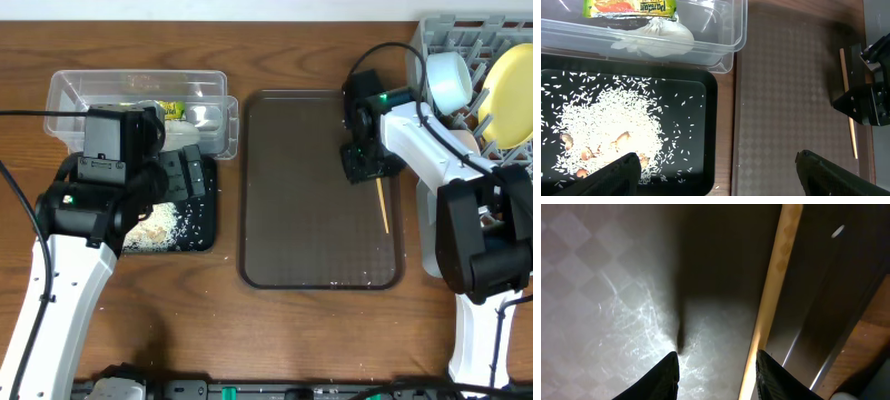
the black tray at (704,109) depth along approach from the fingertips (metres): 0.195
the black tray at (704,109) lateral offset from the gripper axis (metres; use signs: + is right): -0.021
